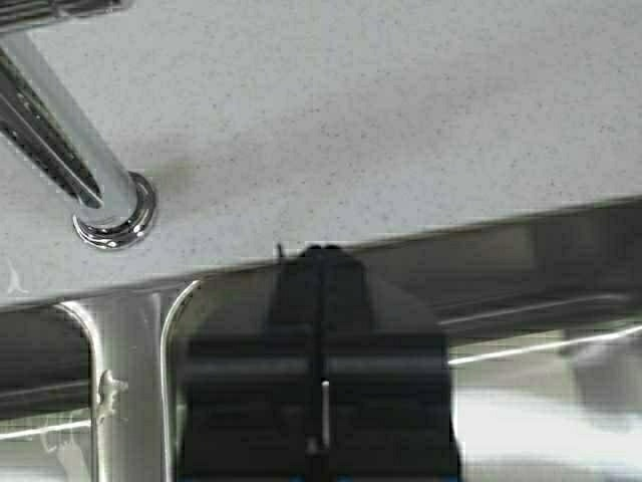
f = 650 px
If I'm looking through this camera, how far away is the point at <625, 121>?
40.2 centimeters
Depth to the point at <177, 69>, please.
43.6 centimeters
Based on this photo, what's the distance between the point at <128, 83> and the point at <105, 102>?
2.0 centimeters
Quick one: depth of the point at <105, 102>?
42.7 centimeters
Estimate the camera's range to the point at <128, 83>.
43.3 centimeters
